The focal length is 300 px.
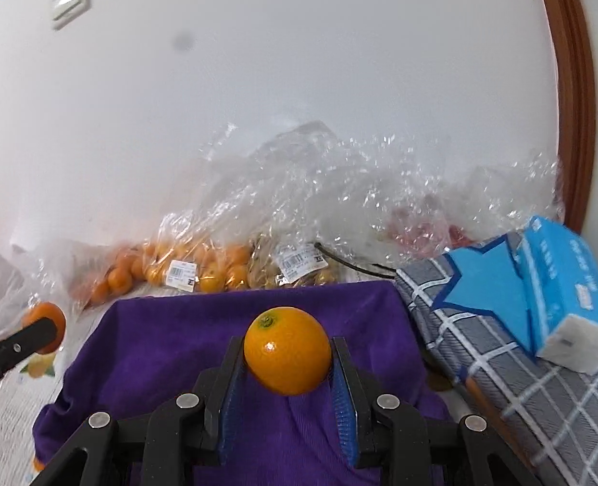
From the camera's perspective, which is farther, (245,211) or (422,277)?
(245,211)

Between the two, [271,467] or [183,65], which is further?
[183,65]

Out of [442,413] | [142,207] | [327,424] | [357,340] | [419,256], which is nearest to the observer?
[442,413]

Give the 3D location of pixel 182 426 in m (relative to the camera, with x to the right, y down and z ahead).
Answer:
(-0.029, 0.046, 0.060)

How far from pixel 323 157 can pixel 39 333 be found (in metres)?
0.365

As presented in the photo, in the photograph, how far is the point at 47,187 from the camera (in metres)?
0.420

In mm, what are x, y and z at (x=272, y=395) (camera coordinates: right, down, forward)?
(-21, 123, 218)

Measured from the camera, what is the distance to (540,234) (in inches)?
9.04

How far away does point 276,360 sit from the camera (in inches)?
3.72

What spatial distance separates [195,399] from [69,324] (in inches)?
16.43

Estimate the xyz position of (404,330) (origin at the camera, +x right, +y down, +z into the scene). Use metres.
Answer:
(0.088, 0.070, 0.225)

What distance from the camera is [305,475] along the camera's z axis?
0.154m

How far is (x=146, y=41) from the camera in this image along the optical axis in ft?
1.040

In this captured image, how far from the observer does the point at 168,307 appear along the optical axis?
12.01 inches

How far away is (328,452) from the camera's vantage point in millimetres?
167

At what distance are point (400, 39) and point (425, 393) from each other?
0.412 meters

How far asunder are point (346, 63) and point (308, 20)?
0.079 m

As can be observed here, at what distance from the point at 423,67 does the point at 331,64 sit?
12.8cm

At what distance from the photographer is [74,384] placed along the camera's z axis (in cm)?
20.7

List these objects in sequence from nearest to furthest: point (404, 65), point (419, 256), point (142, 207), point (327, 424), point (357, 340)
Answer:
point (327, 424) → point (357, 340) → point (419, 256) → point (404, 65) → point (142, 207)

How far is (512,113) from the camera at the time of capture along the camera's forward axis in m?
0.344

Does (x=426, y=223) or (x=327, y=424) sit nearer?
(x=327, y=424)

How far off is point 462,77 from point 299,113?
247 millimetres
